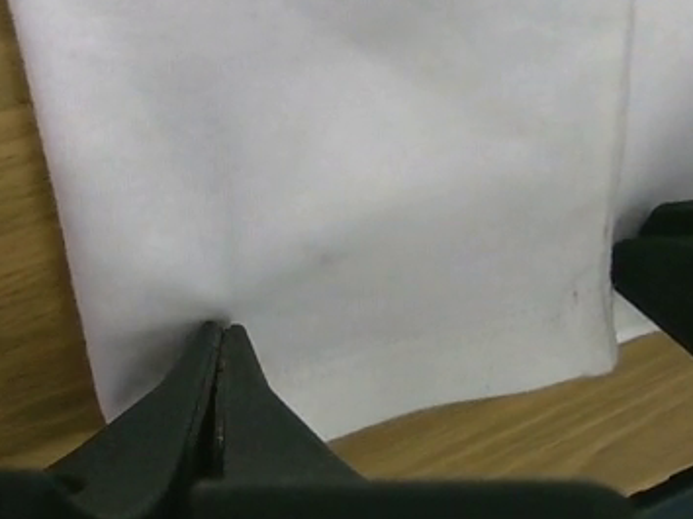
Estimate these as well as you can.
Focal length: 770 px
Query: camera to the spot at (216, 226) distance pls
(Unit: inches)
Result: 5.4 in
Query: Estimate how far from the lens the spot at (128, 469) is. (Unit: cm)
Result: 7.8 cm
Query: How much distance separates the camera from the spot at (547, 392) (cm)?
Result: 20.9 cm
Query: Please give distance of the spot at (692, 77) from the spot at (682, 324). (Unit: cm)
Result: 5.4 cm
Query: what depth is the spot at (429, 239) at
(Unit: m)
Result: 0.161 m
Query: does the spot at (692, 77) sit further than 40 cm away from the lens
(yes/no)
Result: no
